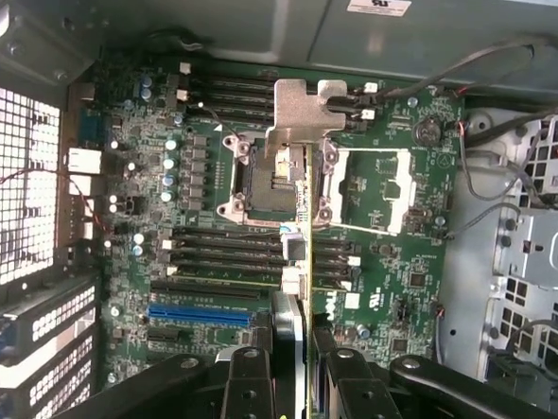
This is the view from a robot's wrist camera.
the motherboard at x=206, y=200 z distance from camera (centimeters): 30
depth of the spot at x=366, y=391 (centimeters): 9
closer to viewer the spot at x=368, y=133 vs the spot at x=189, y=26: spot at x=189, y=26
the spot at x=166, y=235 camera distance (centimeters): 30
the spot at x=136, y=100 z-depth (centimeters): 30
